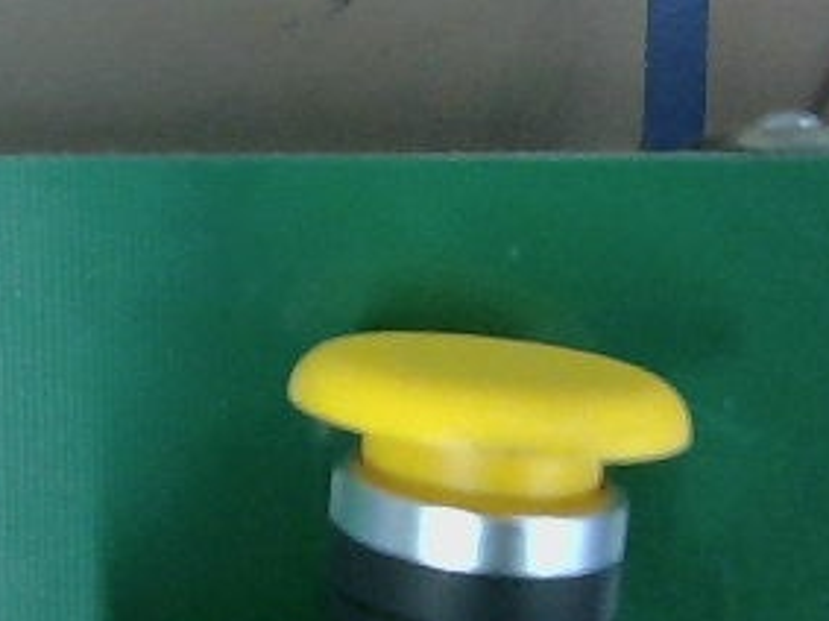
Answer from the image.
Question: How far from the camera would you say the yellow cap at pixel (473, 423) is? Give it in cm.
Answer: 13.6

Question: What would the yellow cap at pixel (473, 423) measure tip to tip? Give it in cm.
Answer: 4.2

